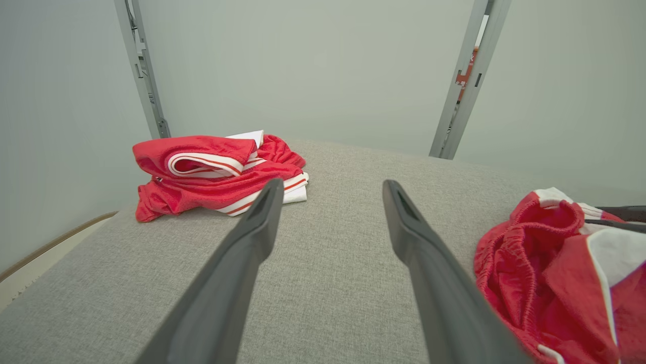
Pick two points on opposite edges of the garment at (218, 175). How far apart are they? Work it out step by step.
Actual size ≈ 18.7 cm
Endpoints: (151, 180), (301, 169)
Size in pixels = √((301 - 151)² + (180 - 169)²) = 150 px
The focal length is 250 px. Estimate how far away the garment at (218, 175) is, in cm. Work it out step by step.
Distance from the camera = focal length · actual size / size in pixels = 250 · 18.7 / 150 = 31.2 cm
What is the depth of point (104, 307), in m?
0.20
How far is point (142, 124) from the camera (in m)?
0.66
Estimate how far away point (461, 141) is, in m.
0.73
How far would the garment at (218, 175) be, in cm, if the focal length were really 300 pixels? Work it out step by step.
Distance from the camera = focal length · actual size / size in pixels = 300 · 18.7 / 150 = 37.4 cm
